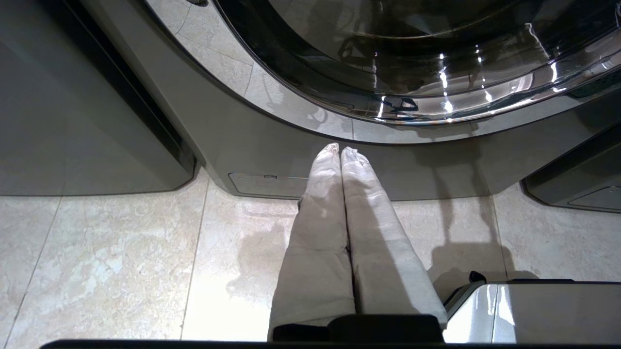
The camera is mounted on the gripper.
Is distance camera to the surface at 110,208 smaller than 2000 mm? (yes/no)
yes

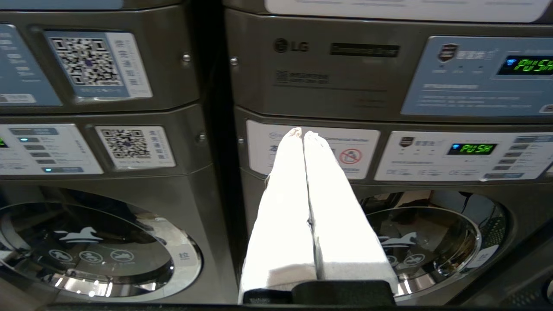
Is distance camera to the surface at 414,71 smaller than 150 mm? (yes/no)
no

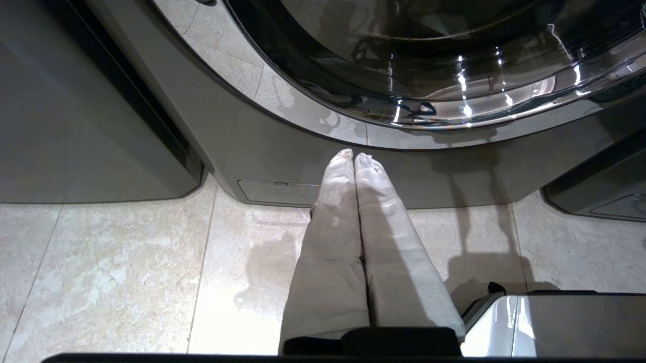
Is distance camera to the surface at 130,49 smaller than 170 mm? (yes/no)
no

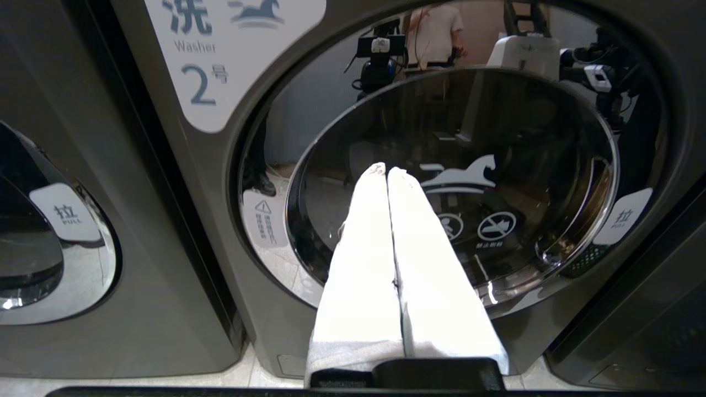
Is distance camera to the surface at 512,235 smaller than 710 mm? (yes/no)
yes

